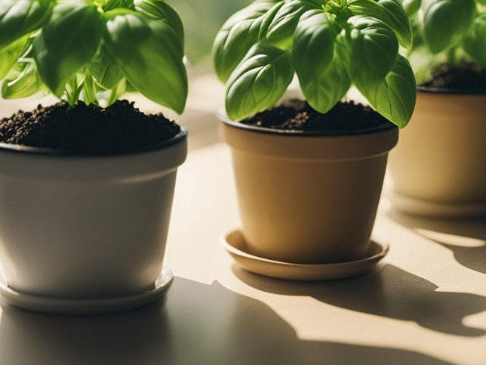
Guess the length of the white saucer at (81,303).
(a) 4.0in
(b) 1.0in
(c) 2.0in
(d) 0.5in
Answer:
(a) 4.0in
